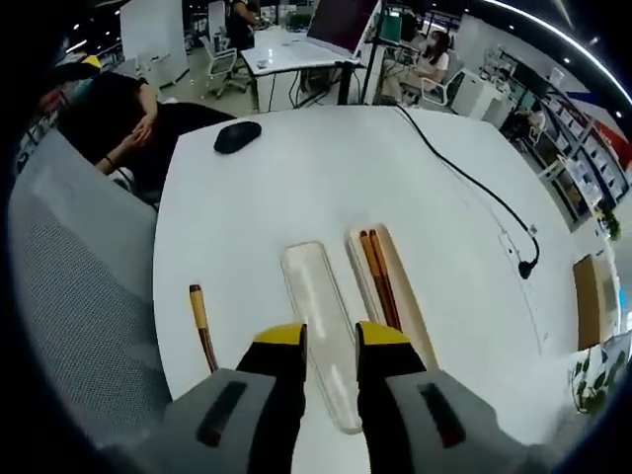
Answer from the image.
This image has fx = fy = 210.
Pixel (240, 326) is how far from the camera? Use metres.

Around 0.198m

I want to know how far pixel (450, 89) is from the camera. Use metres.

Around 2.362m

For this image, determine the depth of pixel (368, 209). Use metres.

Around 0.296m

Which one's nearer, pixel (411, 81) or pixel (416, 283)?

Pixel (416, 283)

